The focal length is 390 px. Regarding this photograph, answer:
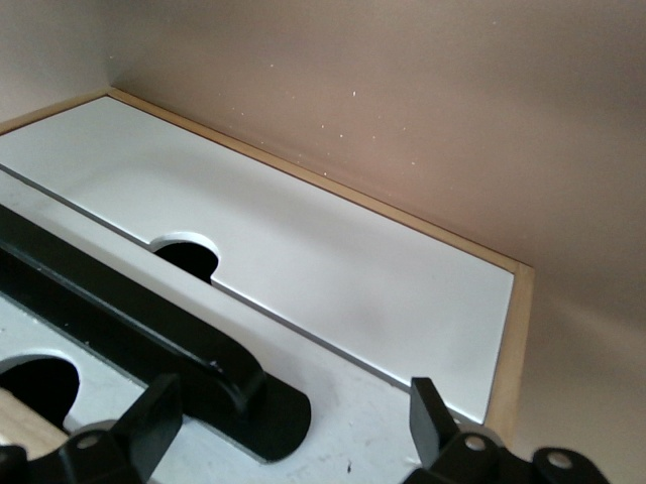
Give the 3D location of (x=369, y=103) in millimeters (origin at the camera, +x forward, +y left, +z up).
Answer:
(220, -25, 79)

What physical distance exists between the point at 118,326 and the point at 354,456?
0.102 metres

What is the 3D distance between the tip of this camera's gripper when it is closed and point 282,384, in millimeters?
13

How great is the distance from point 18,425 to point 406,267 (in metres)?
0.182

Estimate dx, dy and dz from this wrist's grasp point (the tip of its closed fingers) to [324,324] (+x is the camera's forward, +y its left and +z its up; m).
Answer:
(0.022, -0.010, 0.021)

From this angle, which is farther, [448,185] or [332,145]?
[332,145]

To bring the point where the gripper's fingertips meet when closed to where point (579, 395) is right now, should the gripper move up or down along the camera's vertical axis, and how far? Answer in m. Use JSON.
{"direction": "down", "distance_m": 0.049}

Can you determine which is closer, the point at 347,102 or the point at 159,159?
the point at 347,102

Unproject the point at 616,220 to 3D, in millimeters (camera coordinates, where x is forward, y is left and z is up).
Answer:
(197, -148, 12)

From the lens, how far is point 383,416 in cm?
15.8

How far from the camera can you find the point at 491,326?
0.652ft

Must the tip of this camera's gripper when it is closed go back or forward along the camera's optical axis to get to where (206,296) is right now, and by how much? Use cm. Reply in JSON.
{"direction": "forward", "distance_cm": 2.1}

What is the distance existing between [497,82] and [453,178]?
0.185 feet

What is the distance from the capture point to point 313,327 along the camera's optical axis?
18.4 cm

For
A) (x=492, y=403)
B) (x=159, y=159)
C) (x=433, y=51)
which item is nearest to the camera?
(x=492, y=403)

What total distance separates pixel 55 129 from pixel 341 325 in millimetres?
230

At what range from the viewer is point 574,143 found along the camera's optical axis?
185 mm

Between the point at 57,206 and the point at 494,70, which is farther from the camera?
the point at 57,206

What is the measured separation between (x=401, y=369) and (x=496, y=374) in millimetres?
45

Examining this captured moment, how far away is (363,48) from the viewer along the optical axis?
0.667 ft

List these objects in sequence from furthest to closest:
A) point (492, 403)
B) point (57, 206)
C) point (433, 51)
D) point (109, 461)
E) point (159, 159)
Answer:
1. point (159, 159)
2. point (57, 206)
3. point (433, 51)
4. point (492, 403)
5. point (109, 461)

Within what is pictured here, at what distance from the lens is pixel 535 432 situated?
0.322m

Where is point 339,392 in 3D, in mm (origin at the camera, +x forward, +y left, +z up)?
(162, -6, -62)

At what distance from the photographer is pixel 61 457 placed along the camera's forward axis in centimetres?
10.0

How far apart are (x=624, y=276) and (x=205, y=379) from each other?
221 millimetres

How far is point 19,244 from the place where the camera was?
0.162m

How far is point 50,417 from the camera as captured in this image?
149mm
